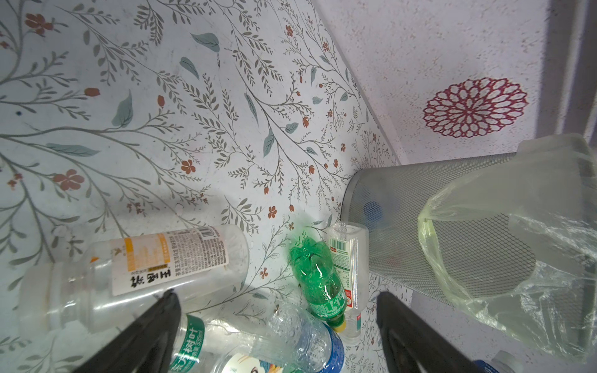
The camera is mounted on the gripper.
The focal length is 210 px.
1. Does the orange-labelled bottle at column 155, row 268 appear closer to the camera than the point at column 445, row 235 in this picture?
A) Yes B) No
A
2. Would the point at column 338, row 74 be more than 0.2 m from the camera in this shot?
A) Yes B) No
A
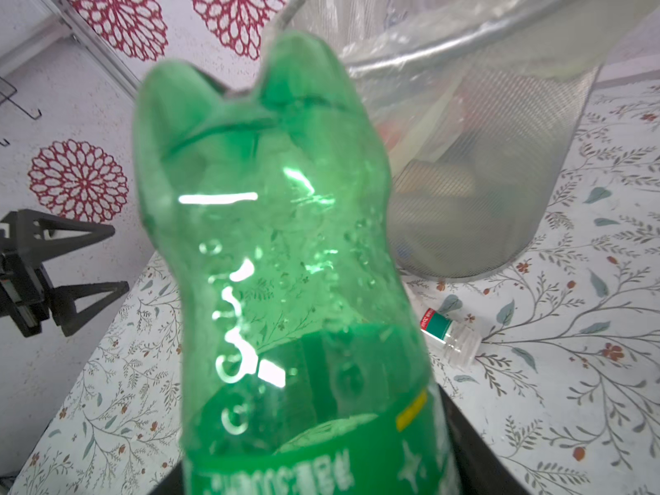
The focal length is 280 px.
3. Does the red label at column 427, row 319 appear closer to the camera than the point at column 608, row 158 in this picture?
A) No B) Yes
B
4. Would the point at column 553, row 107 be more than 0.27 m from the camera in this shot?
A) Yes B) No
B
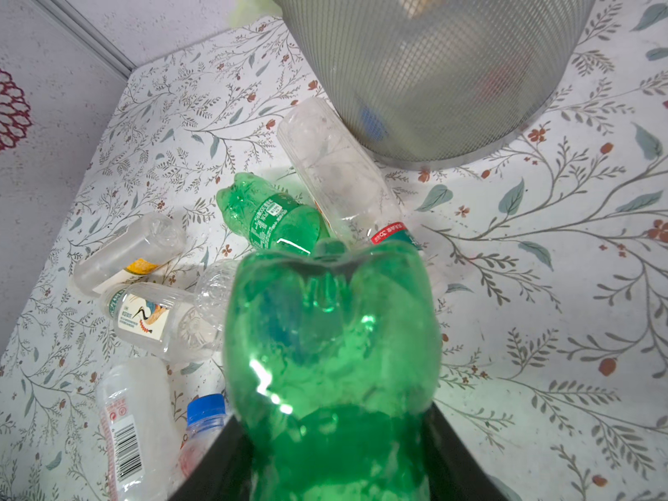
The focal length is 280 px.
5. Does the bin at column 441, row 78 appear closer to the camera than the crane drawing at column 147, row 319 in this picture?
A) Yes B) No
A
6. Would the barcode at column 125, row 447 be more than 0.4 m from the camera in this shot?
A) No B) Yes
A
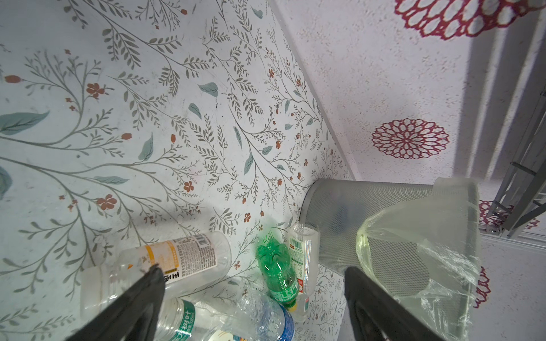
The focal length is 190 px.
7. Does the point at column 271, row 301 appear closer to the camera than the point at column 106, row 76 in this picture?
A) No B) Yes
A
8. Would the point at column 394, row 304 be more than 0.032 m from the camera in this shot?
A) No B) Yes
B
